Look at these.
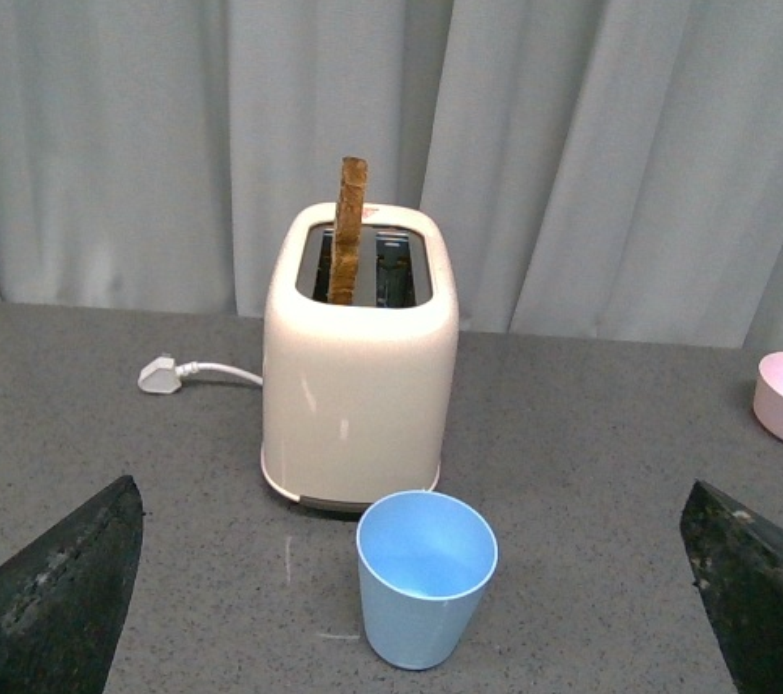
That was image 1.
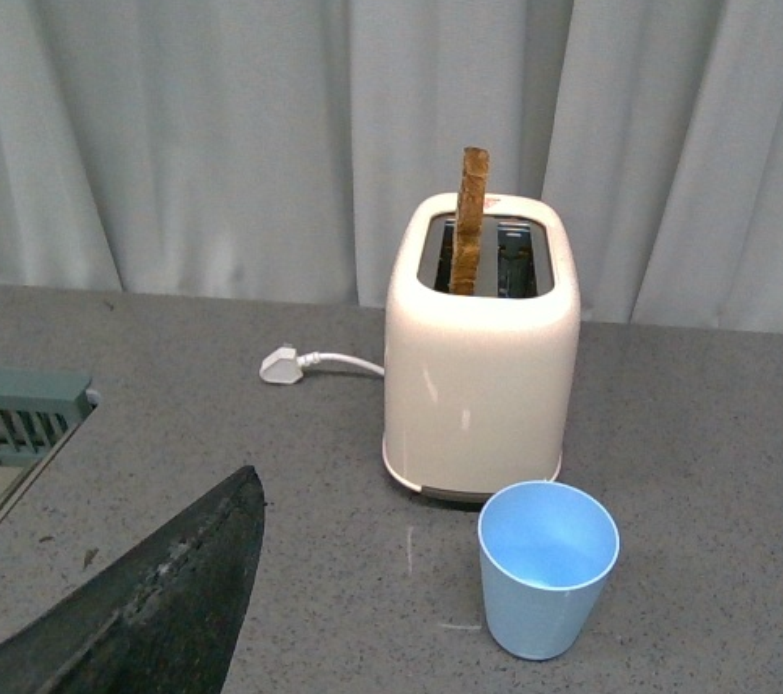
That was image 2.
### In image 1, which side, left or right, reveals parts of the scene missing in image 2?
Right

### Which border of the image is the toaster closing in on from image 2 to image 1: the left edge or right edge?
Left edge

